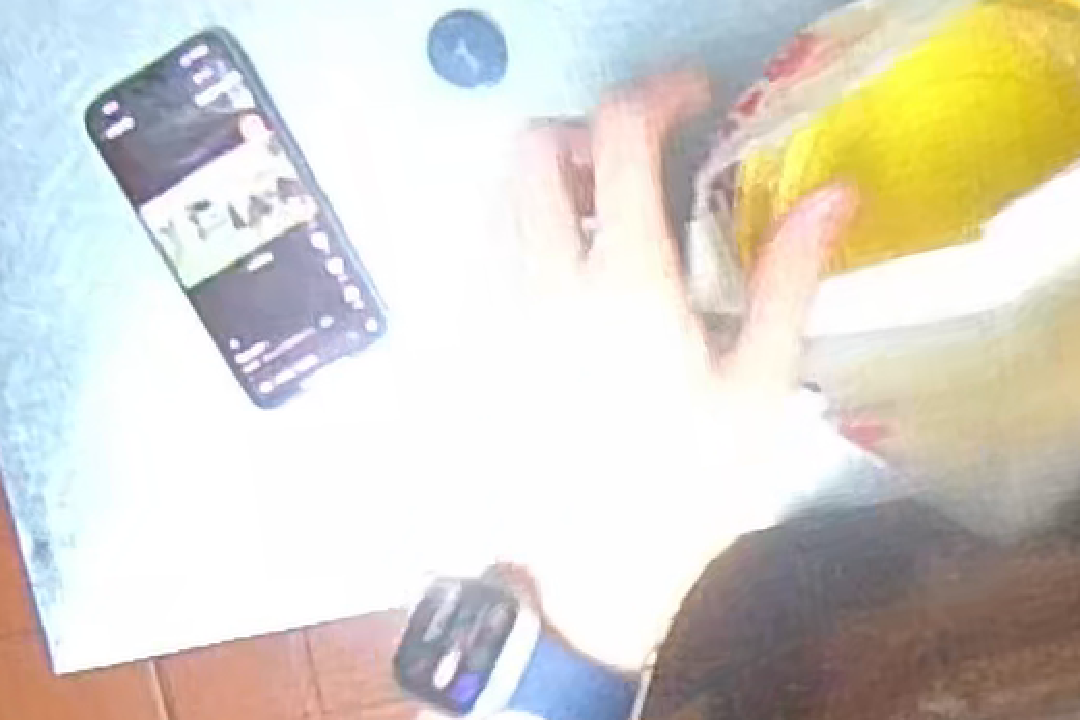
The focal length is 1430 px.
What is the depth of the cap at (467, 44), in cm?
57.8
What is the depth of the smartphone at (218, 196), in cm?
58.9
